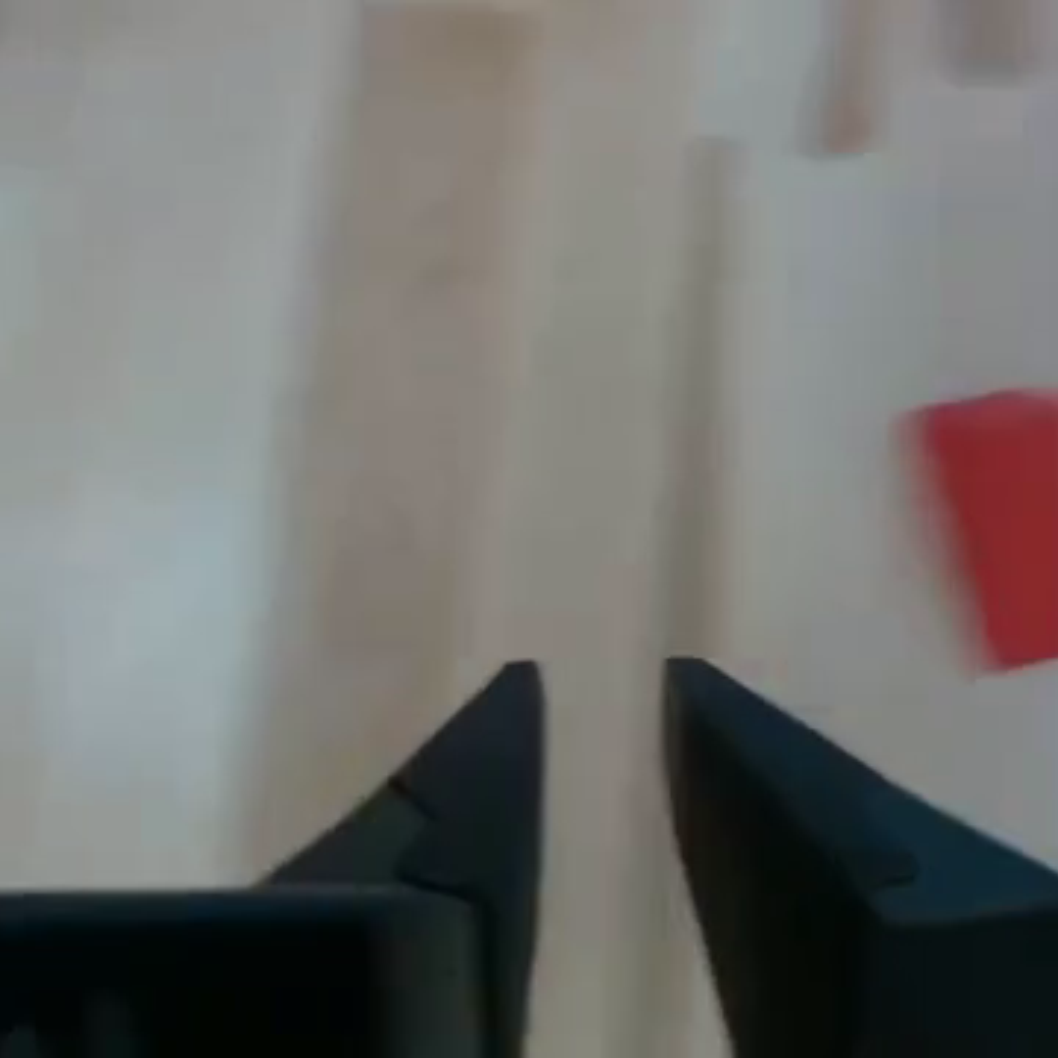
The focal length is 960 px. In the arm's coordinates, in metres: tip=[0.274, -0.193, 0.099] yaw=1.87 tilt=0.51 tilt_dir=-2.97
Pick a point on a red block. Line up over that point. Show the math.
Red block: pixel (1006, 439)
Spot straight below the gripper: (527, 697)
Offset right in the image ≈ 0.117 m
Offset up in the image ≈ 0.061 m
Image right, in the arm's axes = (cos(yaw), sin(yaw)) = (cos(1.87), sin(1.87)) = (-0.295, 0.956)
Image up, in the arm's axes = (-sin(yaw), cos(yaw)) = (-0.956, -0.295)
Move = offset right × image right + offset up × image up = 0.117 × (-0.295, 0.956) + 0.061 × (-0.956, -0.295) = (-0.093, 0.094) m
New position = tip + move = (0.274, -0.193) + (-0.093, 0.094) = (0.181, -0.099) m
Length of the move = √((-0.093)² + 0.094²) = 0.132 m
Lined up to begin with (within 0.02 m)? 0.132 ≥ 0.02, so no
